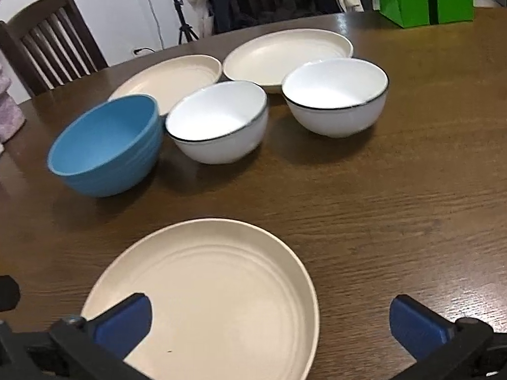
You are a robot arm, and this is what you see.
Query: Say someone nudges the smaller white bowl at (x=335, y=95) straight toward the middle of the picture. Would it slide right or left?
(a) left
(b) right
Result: a
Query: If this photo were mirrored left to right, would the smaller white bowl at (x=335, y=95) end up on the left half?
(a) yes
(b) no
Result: a
